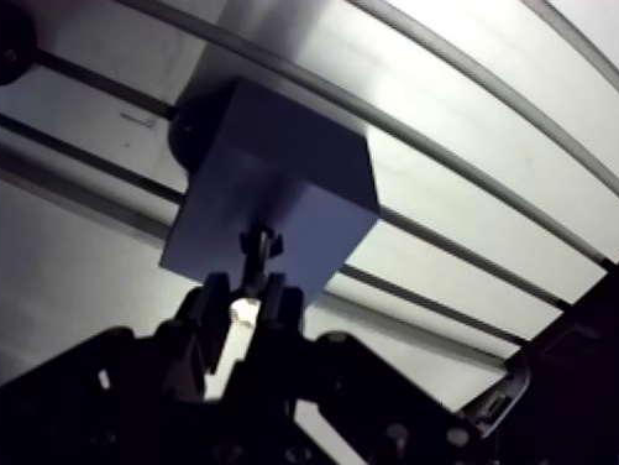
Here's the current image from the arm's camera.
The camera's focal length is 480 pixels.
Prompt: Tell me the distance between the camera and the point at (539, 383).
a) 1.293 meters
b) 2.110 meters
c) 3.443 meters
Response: b

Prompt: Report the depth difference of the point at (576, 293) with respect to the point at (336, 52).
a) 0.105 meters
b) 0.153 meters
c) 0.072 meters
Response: a

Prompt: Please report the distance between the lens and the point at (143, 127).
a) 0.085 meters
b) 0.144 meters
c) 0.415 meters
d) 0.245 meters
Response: d

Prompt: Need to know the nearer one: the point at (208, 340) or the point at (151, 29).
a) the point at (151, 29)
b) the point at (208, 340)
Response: b

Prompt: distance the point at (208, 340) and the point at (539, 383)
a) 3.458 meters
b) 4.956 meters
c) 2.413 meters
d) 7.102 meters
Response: c

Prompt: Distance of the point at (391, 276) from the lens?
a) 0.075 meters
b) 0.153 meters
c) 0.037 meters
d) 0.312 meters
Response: d

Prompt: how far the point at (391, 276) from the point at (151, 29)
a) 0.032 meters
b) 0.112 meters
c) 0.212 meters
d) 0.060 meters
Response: c

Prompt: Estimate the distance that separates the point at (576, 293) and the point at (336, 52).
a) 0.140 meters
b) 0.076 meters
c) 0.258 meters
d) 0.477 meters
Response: c

